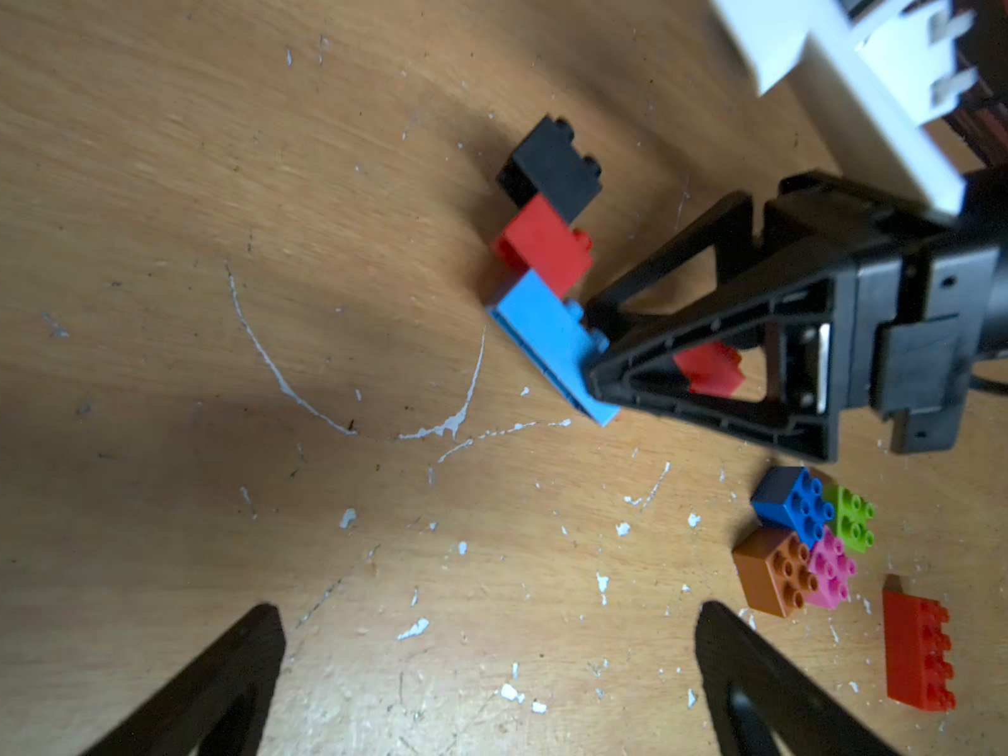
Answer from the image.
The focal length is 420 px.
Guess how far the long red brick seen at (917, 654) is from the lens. 27.3 centimetres
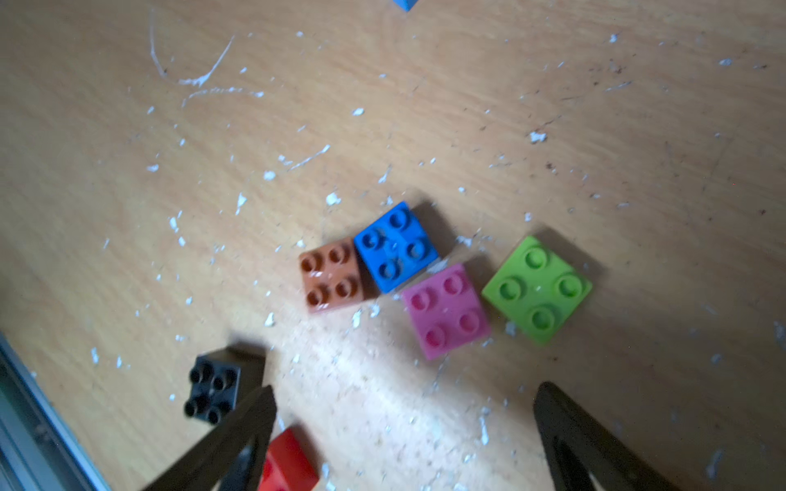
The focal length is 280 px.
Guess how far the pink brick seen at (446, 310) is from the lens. 12.3 centimetres
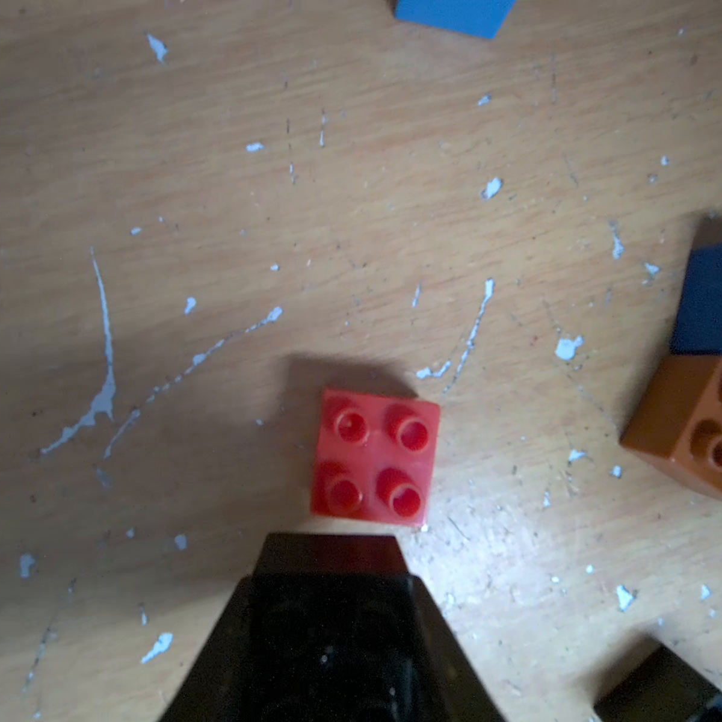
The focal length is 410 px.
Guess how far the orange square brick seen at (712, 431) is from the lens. 11.3 centimetres
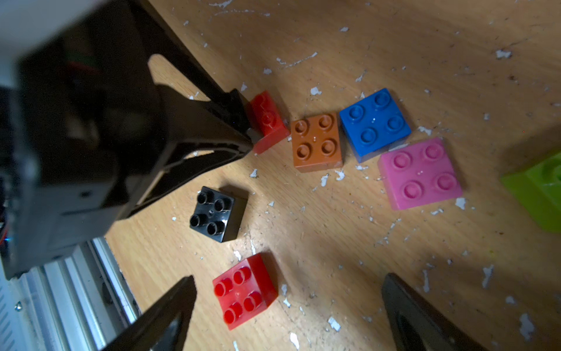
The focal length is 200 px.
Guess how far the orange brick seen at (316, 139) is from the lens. 12.9 centimetres
